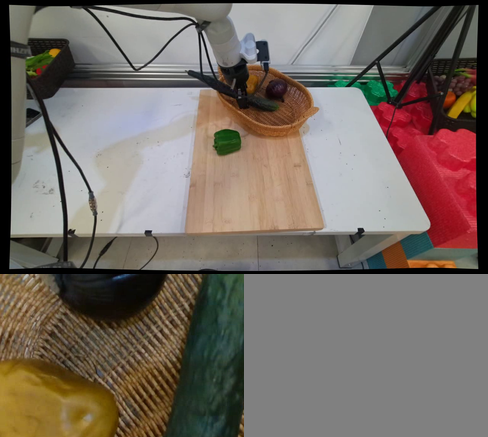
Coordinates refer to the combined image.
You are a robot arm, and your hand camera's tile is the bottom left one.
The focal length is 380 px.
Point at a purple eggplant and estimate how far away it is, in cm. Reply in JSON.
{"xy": [101, 276], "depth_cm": 19.7}
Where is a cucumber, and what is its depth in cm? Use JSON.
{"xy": [212, 396], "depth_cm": 19.6}
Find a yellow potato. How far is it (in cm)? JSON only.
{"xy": [48, 412], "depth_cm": 22.9}
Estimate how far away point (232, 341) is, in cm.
20.1
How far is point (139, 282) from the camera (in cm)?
20.4
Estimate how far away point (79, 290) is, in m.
0.206
